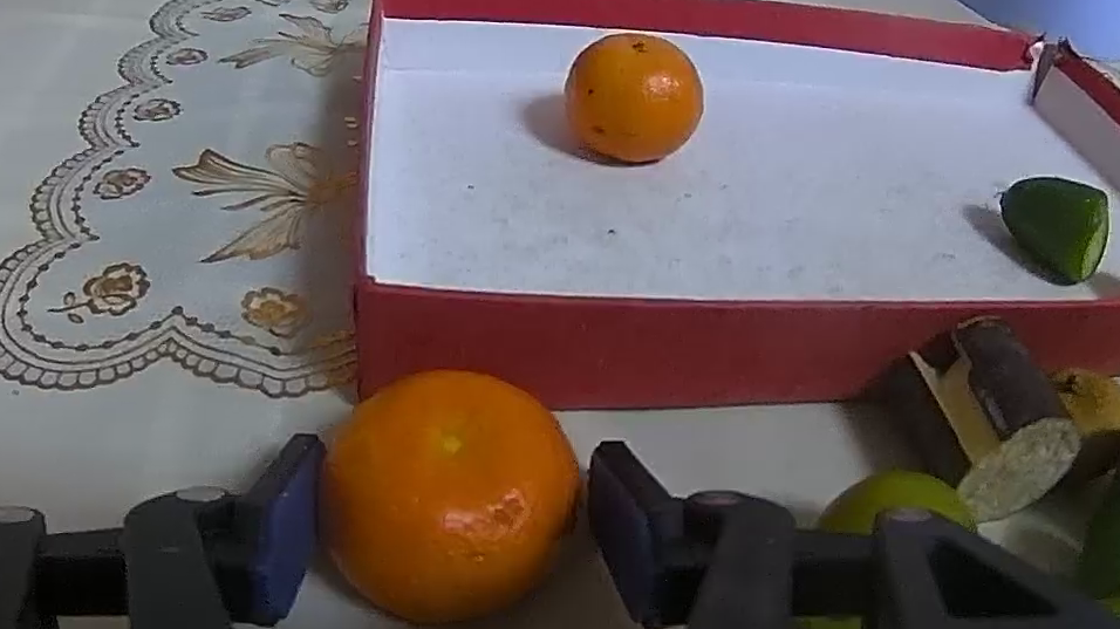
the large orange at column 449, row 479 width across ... 4 centimetres
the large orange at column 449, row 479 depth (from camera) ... 13 centimetres
